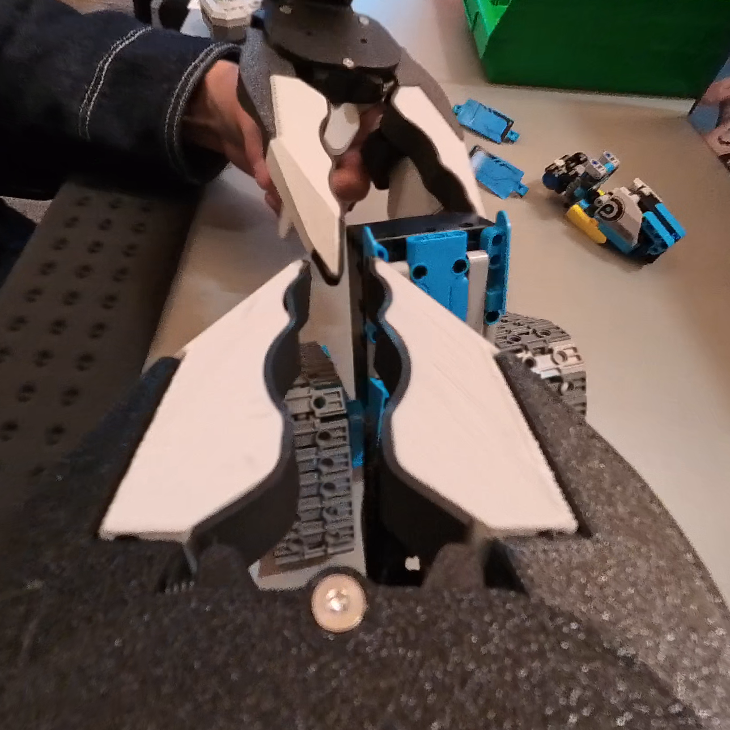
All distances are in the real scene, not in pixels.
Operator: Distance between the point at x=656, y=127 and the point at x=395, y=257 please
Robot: 45.9cm
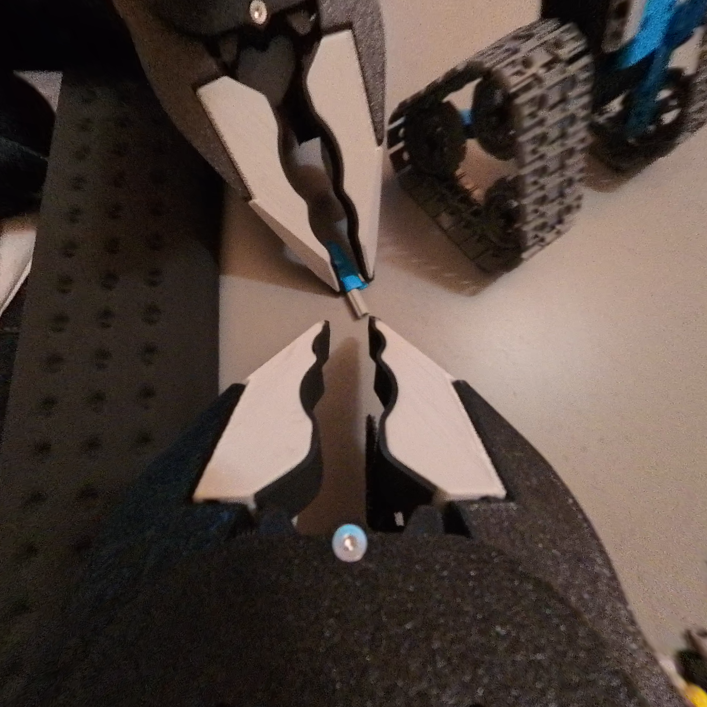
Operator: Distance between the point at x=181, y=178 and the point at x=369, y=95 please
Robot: 11.7cm
